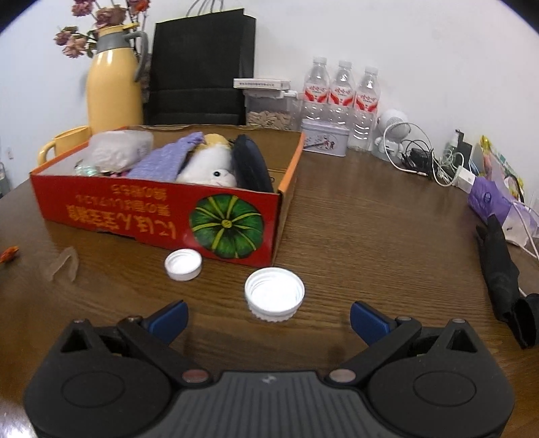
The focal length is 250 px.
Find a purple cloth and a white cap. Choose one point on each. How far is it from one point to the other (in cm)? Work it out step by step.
Purple cloth: pixel (161, 166), depth ≈ 25.7 cm
White cap: pixel (274, 291), depth ≈ 16.9 cm
Difference in the image plane ≈ 17.3 cm
Depth difference = 25.7 - 16.9 = 8.8 cm
Distance = √(difference in the image plane² + depth difference²) = √(17.3² + 8.8²) = 19.4 cm
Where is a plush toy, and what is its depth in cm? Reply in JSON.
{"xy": [208, 166], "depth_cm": 24.1}
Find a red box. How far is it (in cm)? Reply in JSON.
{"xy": [165, 215], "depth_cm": 19.0}
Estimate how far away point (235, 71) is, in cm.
44.9
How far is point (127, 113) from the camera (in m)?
0.435
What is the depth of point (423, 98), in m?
0.479
